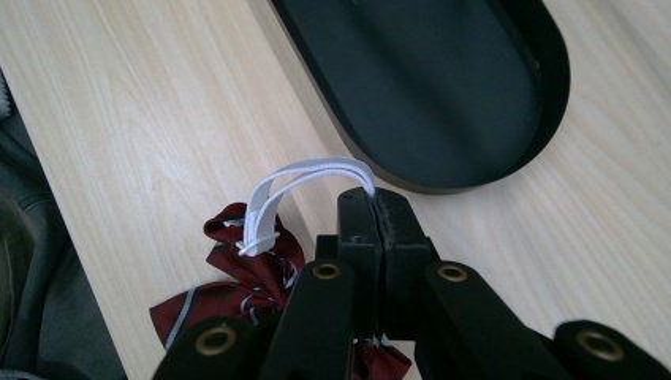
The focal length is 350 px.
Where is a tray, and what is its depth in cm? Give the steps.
Position in the image: (545, 103)
Endpoints: (323, 96), (567, 96)
Size in pixels = 567 − 323 = 244 px
Physical size ≈ 15.9 cm
Distance = focal length × physical size / size in pixels = 350 × 15.9 / 244 = 22.8 cm
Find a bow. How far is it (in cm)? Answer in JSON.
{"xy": [246, 274], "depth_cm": 20.6}
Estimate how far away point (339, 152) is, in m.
0.239
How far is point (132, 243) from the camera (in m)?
0.231
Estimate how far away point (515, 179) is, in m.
0.236
